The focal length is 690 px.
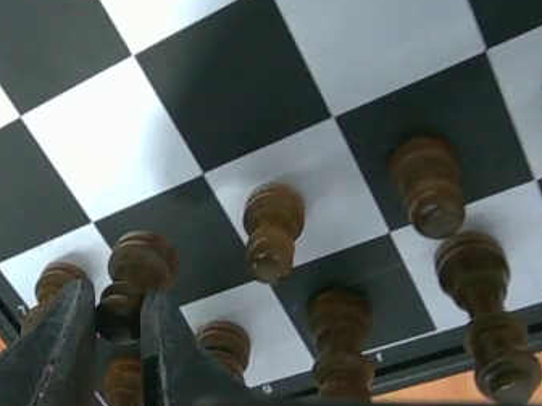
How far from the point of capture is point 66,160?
179 mm

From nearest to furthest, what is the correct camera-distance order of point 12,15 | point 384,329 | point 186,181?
point 12,15
point 186,181
point 384,329

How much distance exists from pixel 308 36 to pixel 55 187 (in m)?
0.078

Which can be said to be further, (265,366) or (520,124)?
(265,366)

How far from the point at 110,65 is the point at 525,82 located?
0.311ft

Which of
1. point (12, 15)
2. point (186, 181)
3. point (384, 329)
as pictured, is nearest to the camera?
point (12, 15)

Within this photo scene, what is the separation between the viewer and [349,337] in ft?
0.611

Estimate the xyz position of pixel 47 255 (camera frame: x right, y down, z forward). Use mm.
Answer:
(-65, 15, 195)

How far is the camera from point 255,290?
0.649ft

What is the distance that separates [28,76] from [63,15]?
0.019 m

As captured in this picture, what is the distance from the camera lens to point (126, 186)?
0.600 feet

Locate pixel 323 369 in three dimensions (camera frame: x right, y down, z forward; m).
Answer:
(0.012, 0.042, 0.177)

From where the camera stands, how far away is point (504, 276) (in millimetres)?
177

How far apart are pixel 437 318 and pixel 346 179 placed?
0.050m

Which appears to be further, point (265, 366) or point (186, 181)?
point (265, 366)

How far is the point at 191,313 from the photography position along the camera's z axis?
0.666 ft

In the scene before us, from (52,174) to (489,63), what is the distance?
0.362 ft

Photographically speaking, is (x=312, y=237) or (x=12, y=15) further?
(x=312, y=237)

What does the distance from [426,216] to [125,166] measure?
0.076m

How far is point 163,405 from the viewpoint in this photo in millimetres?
81

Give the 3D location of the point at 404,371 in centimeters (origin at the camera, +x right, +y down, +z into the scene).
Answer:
(3.7, 4.8, 20.6)

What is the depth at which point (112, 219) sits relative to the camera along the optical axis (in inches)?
7.40

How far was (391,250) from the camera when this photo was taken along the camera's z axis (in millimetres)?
189
